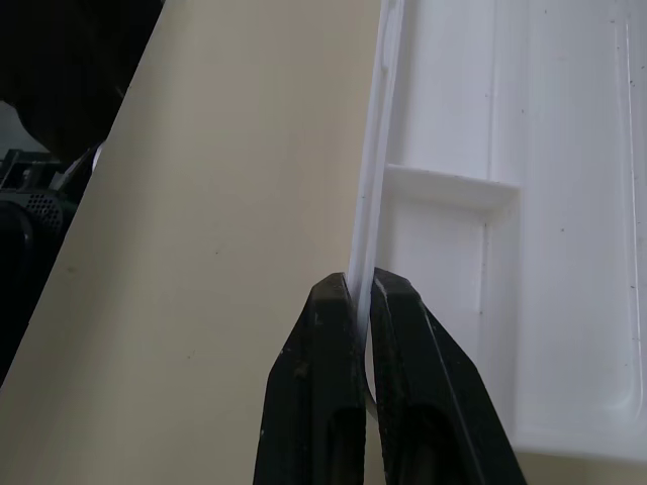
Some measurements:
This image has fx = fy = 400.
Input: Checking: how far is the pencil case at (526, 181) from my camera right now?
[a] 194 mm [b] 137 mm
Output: [b]
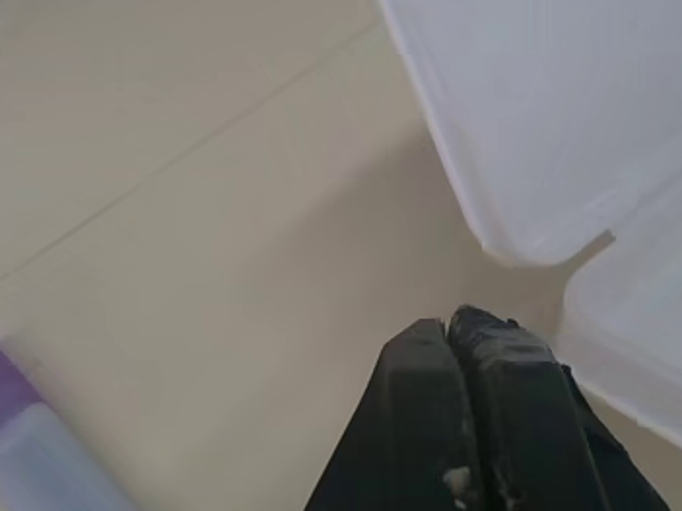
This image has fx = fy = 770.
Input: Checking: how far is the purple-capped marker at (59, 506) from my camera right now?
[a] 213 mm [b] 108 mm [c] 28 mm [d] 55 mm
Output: [a]
